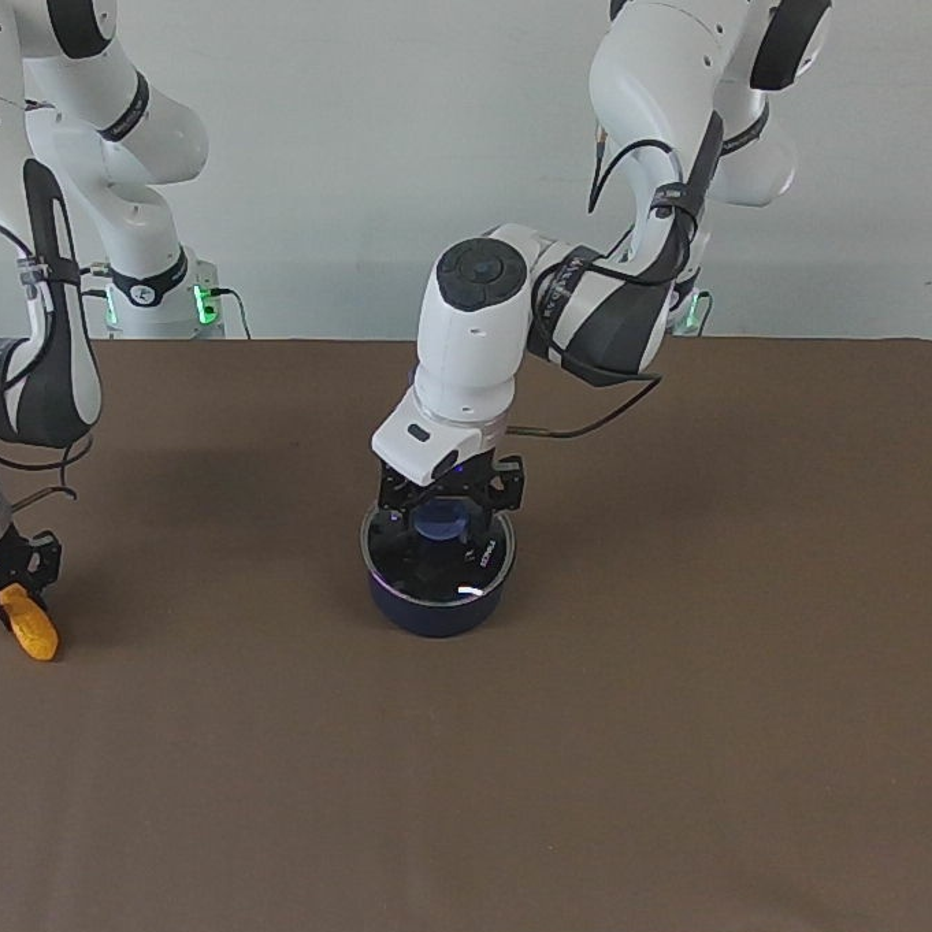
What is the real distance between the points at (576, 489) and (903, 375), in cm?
54.3
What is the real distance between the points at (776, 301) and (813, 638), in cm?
132.1
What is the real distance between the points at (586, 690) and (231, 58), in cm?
128.5
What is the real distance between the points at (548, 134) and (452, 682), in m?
1.207
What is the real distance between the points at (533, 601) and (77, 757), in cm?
53.0
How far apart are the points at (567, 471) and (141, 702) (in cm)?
59.8
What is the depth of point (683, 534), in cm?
104.9
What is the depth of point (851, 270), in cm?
194.9
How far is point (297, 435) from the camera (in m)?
1.137
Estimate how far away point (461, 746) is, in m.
0.887
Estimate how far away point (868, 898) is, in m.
0.805
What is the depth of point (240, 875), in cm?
81.0
